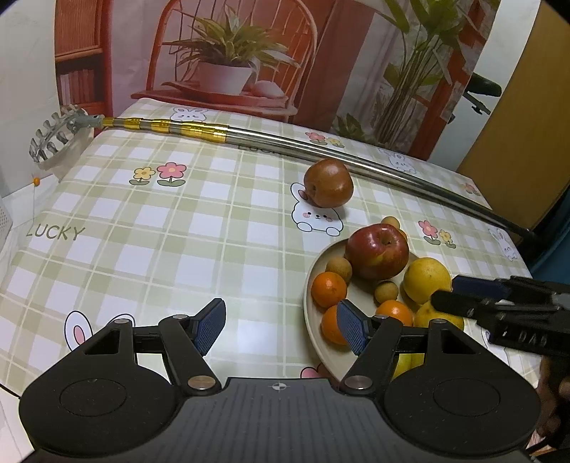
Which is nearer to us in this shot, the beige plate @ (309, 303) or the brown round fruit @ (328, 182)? The beige plate.
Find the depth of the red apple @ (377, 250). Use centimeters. Roughly 25.4cm.
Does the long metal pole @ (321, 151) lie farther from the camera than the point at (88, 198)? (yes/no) Yes.
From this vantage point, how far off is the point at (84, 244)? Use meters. Roughly 0.236m.
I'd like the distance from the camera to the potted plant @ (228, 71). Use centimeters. Roughly 57.9cm.
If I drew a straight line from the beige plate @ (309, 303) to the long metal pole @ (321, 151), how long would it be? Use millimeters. Roughly 275mm.
